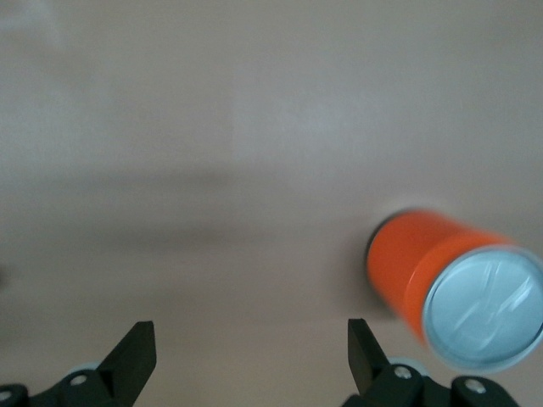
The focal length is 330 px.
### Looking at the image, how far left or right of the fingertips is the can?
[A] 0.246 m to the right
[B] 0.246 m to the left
[A]

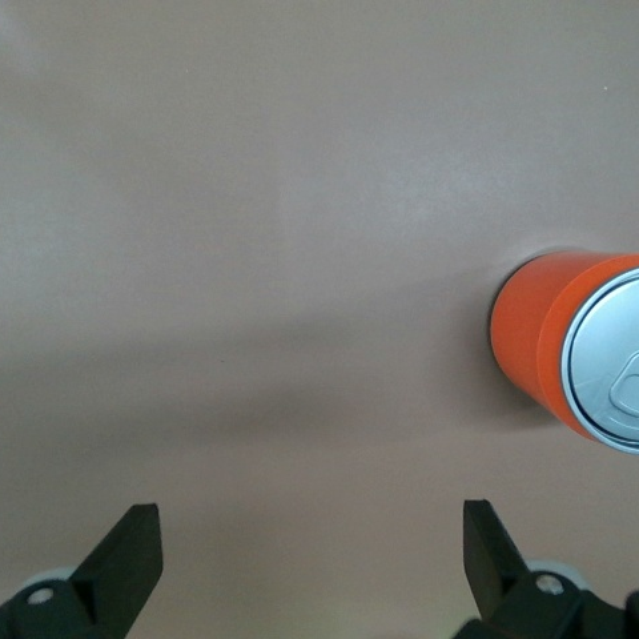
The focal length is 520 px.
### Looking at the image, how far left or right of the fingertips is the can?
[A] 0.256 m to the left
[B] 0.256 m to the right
[B]

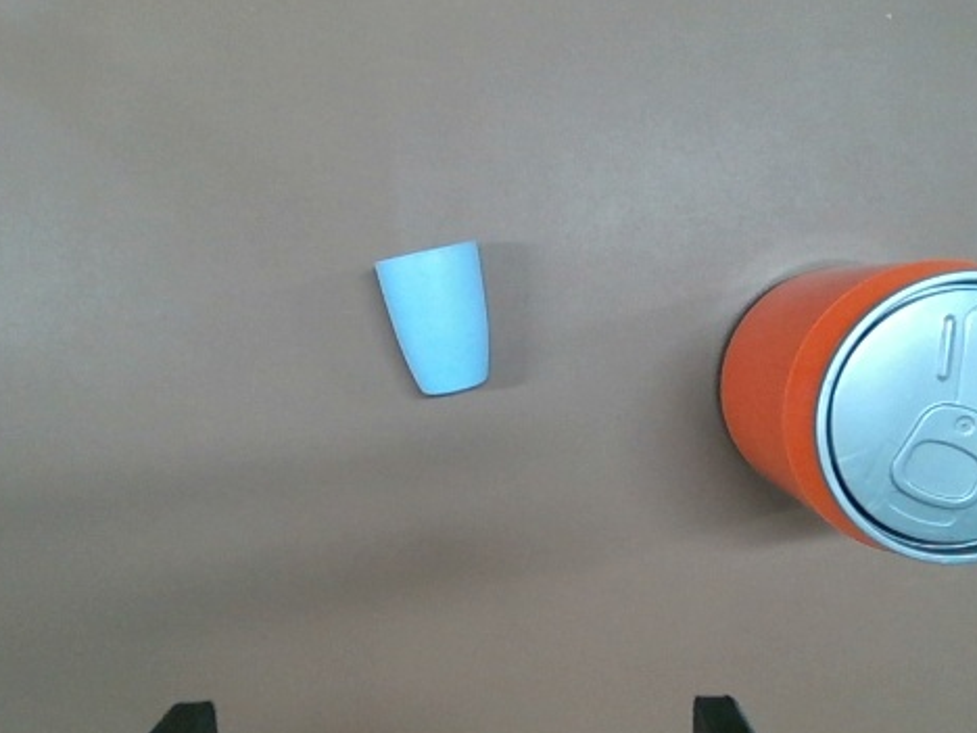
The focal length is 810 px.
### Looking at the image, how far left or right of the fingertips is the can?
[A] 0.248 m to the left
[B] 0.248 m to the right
[B]

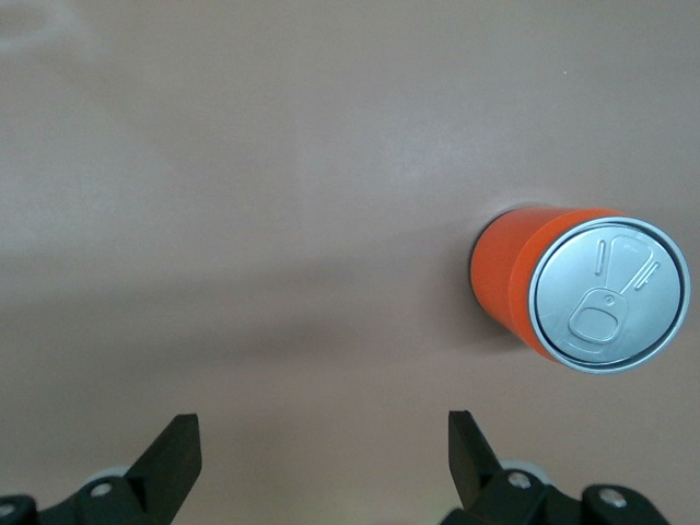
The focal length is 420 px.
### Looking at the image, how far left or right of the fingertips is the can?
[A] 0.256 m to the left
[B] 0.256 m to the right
[B]

